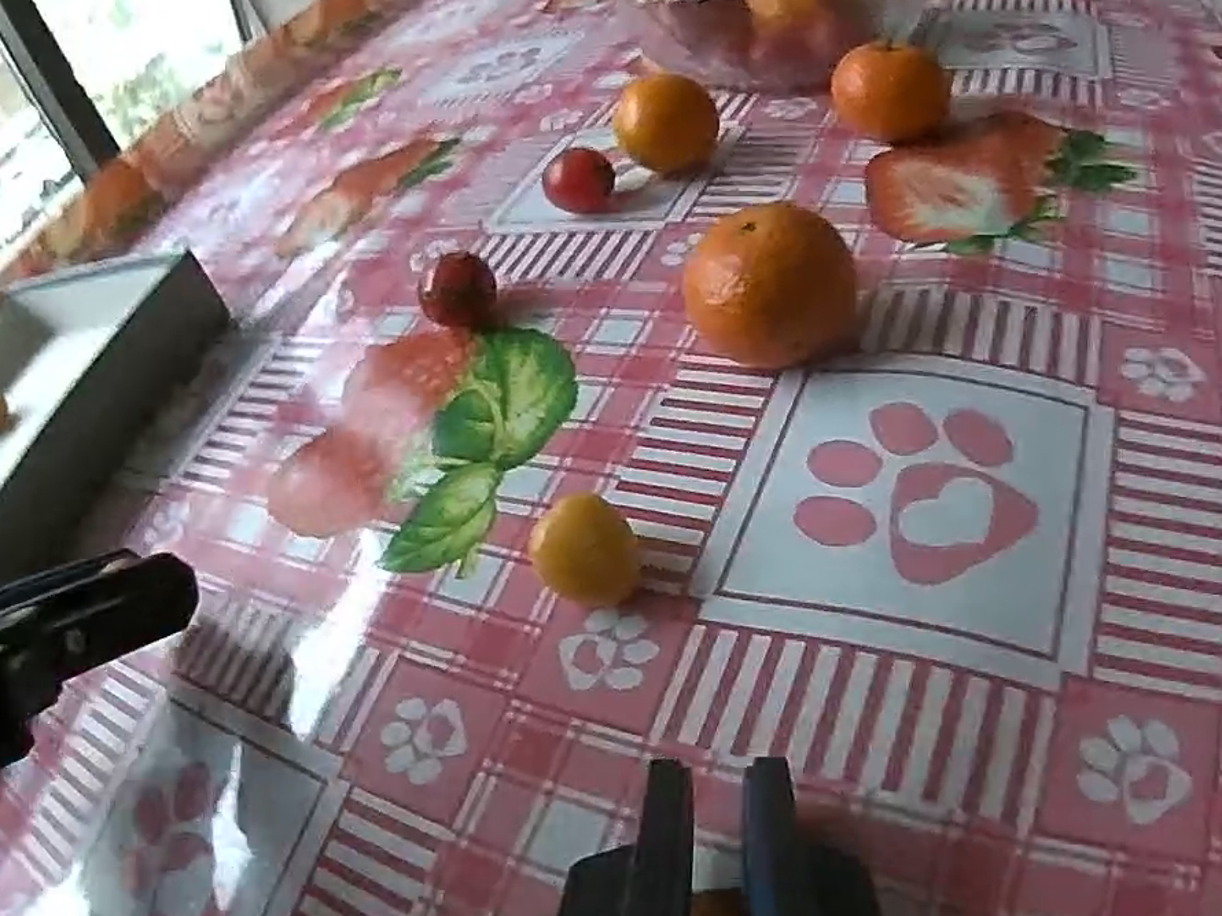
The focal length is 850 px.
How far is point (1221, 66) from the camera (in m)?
0.248
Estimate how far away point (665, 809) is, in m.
0.108
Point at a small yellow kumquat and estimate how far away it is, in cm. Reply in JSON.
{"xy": [581, 545], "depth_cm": 15.6}
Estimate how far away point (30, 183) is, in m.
1.371
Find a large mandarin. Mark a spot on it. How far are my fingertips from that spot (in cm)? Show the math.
Where the fingertips would meet: at (716, 807), depth ≈ 12.9 cm
Large mandarin: at (770, 284), depth ≈ 17.0 cm
Forward = object depth − fingertip depth = 17.0 − 12.9 = 4.1 cm
Right of the fingertips ≈ 1.2 cm
Down from the fingertips ≈ -9.7 cm
Distance = √(forward² + right² + down²) = √(4.1² + 1.2² + (-9.7)²) = 10.6 cm
